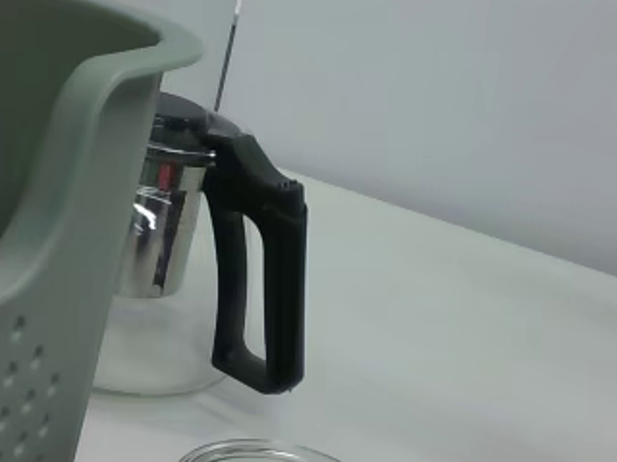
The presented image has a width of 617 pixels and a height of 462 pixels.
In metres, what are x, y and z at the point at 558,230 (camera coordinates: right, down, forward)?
(0.180, -0.001, 0.861)

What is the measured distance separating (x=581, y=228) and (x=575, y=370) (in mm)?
220

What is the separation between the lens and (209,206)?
1.629 ft

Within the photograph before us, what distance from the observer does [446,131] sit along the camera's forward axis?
0.86m

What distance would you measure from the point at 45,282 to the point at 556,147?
2.166 ft

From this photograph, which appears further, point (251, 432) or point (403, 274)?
point (403, 274)

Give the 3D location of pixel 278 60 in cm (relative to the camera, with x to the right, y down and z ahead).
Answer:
(-2.3, -13.0, 88.8)

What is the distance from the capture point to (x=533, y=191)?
858 millimetres

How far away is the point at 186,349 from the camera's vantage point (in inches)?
20.13

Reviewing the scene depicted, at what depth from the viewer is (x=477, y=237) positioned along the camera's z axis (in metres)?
0.86

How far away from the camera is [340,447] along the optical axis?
508 millimetres

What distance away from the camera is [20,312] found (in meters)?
0.22

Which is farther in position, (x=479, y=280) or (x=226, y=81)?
(x=226, y=81)

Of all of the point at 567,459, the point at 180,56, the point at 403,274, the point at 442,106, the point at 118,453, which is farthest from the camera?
the point at 442,106

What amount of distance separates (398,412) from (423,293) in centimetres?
17.4

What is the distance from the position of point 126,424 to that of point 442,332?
23.6cm

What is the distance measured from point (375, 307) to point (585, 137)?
0.818 feet

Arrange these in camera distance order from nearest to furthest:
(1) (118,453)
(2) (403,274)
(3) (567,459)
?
1. (1) (118,453)
2. (3) (567,459)
3. (2) (403,274)

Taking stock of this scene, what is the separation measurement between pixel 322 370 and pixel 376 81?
34.5 cm

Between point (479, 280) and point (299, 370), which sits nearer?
point (299, 370)

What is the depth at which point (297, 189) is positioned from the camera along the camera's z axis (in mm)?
474

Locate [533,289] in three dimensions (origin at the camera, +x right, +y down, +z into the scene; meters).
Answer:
(0.145, 0.038, 0.773)

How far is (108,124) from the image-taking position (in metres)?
0.22
